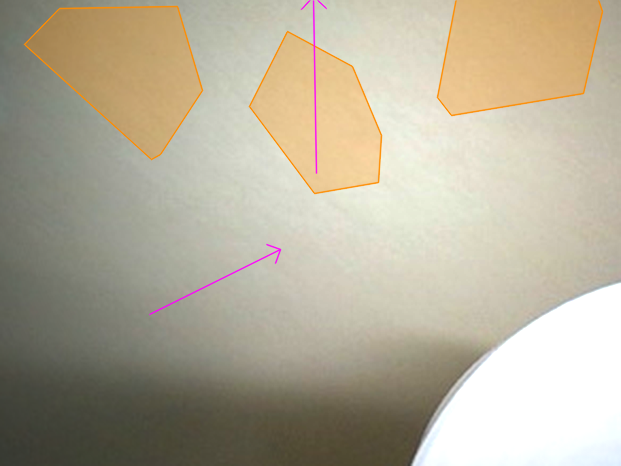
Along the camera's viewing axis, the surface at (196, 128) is 30.6 centimetres out.
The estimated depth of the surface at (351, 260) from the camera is 30.7 centimetres.
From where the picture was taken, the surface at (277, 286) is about 30.5 centimetres away.
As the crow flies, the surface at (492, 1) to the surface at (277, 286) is 13.6 centimetres.
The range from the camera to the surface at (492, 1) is 31.3 centimetres.
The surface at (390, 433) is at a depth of 30.6 centimetres.
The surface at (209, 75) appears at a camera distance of 30.7 centimetres.
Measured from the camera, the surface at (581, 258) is 31.1 centimetres away.
